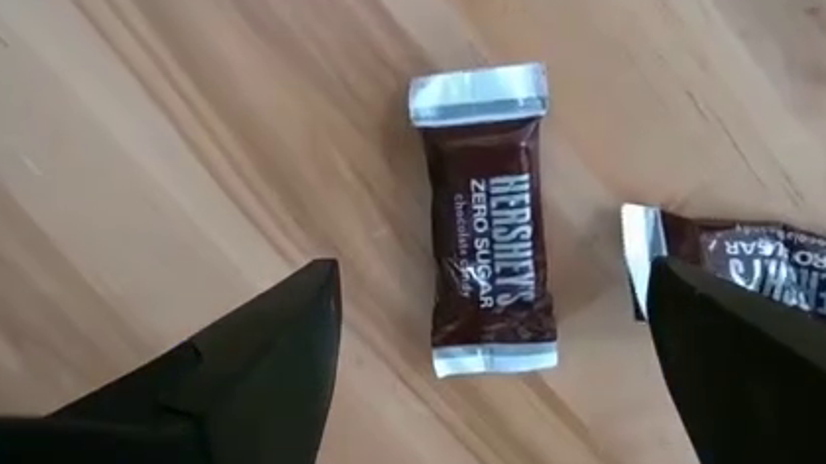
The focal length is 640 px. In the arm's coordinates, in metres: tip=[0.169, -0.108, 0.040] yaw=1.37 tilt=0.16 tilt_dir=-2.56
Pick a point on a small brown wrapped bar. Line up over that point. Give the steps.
Small brown wrapped bar: pixel (488, 246)
Going straight down, the gripper lands at: (508, 205)
Offset right in the image ≈ -0.005 m
Offset up in the image ≈ -0.010 m
Image right, in the arm's axes = (cos(yaw), sin(yaw)) = (cos(1.37), sin(1.37)) = (0.199, 0.980)
Image up, in the arm's axes = (-sin(yaw), cos(yaw)) = (-0.980, 0.199)
Move = offset right * image right + offset up * image up = -0.005 * (0.199, 0.980) + (-0.010) * (-0.980, 0.199) = (0.009, -0.007) m
Goal = tip + move = (0.169, -0.108) + (0.009, -0.007) = (0.178, -0.115) m
Length of the move = sqrt(0.009^2 + (-0.007)^2) = 0.011 m
Already lined up (within 0.02 m)? 0.011 < 0.02, so yes
